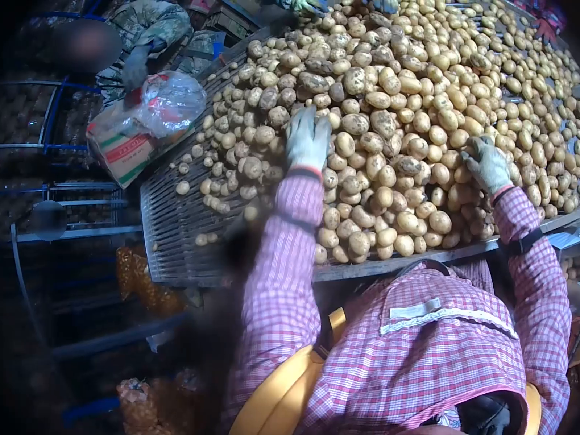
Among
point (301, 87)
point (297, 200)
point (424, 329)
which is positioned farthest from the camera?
point (301, 87)

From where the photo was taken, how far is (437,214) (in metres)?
0.430

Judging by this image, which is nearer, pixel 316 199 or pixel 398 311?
pixel 398 311

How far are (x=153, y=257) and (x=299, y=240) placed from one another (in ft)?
3.607

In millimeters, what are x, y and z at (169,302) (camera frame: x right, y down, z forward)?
(-1153, 802, 1791)

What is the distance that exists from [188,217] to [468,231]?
1022 mm

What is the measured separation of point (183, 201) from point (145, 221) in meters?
0.382

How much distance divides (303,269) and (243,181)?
452 mm

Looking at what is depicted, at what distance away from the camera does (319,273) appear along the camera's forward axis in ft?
1.935

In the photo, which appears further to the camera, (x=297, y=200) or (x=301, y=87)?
(x=301, y=87)

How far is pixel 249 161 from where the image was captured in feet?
2.045

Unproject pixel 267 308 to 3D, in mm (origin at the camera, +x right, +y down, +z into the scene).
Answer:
(-31, 123, 281)

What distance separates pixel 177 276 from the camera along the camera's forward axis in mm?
1005

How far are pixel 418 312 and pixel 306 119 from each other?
1.271ft

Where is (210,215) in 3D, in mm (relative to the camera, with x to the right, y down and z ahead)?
(-315, -7, 847)

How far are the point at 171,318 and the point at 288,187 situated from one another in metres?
2.200

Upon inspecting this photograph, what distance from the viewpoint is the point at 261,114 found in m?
0.606

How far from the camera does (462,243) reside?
0.414 m

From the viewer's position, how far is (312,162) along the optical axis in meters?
0.402

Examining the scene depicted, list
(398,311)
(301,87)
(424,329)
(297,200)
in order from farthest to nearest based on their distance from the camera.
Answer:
(301,87), (297,200), (398,311), (424,329)

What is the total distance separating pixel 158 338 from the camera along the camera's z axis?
5.750 ft

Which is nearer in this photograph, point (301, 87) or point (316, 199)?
point (316, 199)

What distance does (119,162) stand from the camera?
2.006ft
